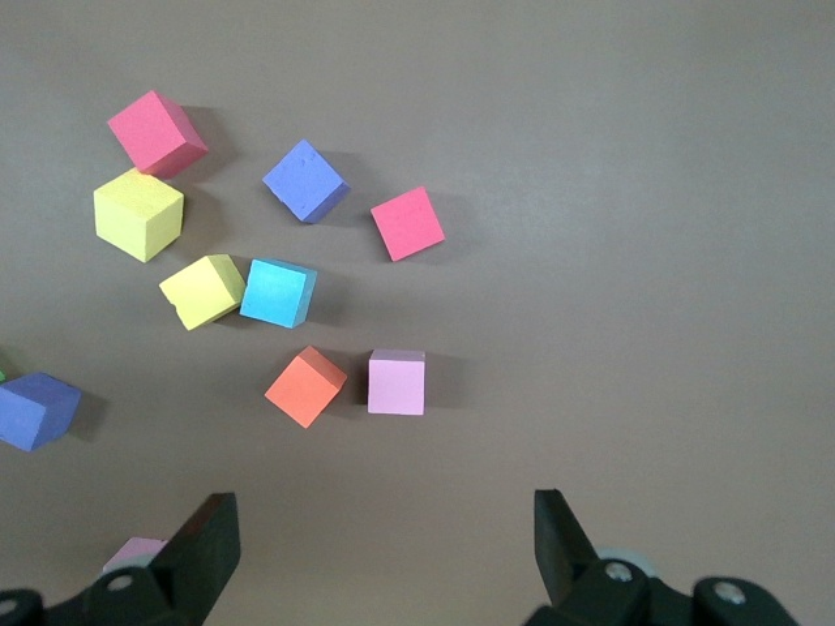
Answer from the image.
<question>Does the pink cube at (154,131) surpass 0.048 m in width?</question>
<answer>Yes.</answer>
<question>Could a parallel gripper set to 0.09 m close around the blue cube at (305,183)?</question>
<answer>Yes.</answer>
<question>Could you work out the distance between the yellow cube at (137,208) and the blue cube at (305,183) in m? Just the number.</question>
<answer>0.17</answer>
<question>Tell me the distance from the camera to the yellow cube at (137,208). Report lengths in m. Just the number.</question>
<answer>0.51</answer>
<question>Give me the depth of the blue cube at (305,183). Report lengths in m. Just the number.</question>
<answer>0.51</answer>
